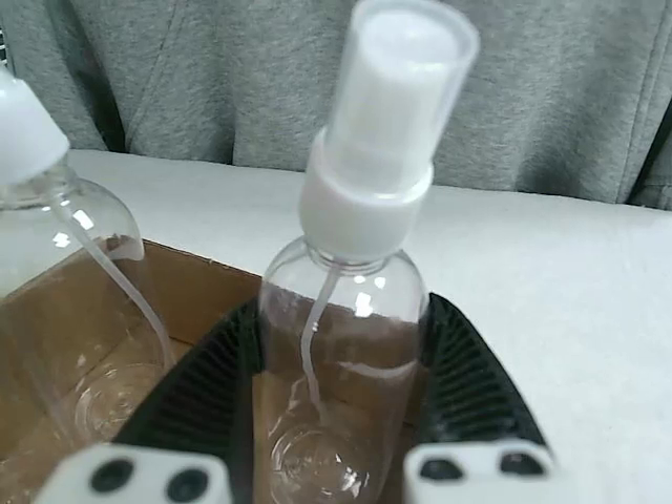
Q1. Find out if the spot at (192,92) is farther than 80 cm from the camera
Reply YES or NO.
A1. NO

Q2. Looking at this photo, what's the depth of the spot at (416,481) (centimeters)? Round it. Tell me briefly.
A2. From the viewpoint of this photo, the spot at (416,481) is 7 cm away.

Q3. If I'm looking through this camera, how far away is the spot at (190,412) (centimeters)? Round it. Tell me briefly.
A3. From the lens, the spot at (190,412) is about 9 cm away.

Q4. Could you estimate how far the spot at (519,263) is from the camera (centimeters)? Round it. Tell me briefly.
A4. In this image, the depth of the spot at (519,263) is roughly 29 cm.

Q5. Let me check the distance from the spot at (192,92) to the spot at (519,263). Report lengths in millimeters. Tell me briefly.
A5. The distance separating the spot at (192,92) and the spot at (519,263) is roughly 241 mm.

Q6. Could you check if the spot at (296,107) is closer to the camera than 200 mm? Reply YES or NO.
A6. NO

